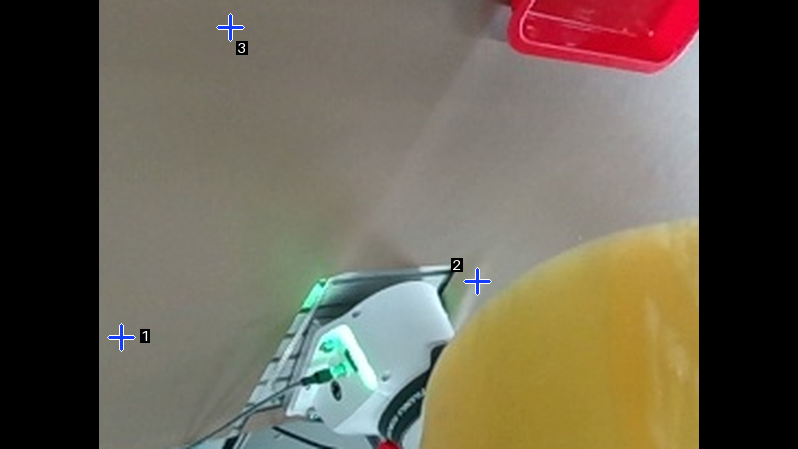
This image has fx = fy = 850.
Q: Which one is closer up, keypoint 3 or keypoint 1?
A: Keypoint 3.
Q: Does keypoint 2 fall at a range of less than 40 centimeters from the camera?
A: Nope.
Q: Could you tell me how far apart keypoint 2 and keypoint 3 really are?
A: 56.5 centimeters.
